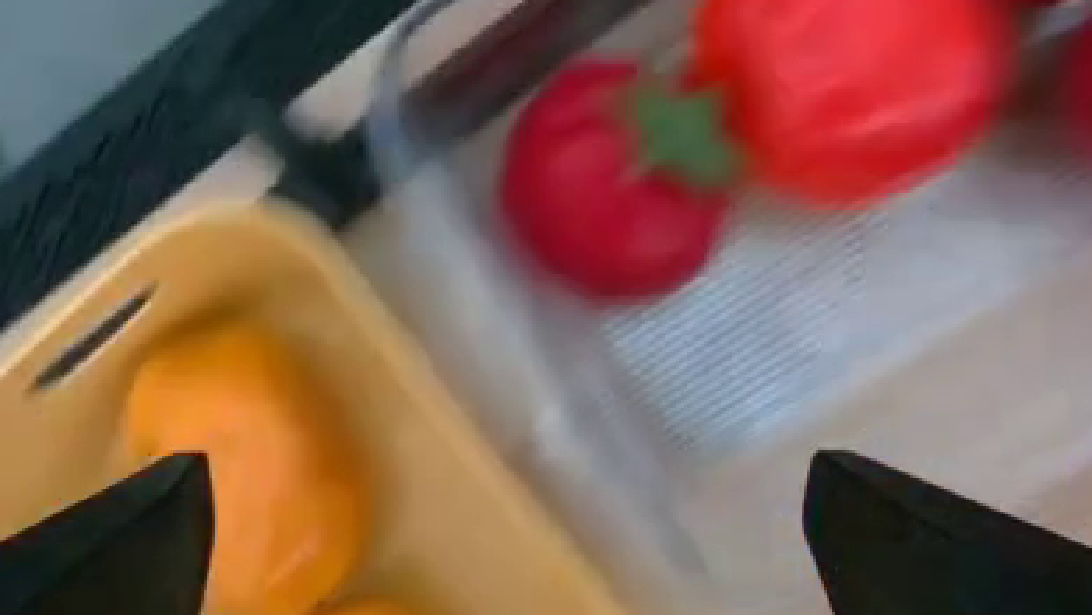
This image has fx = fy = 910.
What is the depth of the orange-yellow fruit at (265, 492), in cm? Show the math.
Real size ≈ 8.9 cm
Edges: (179, 336), (325, 600)
Size in pixels = sqrt((325 - 179)^2 + (600 - 336)^2) = 302 px
Depth = focal length * real size / size in pixels = 910 * 8.9 / 302 = 26.8 cm
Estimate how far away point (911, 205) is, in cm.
27.9
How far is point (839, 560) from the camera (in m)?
0.10
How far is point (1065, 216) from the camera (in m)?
0.27
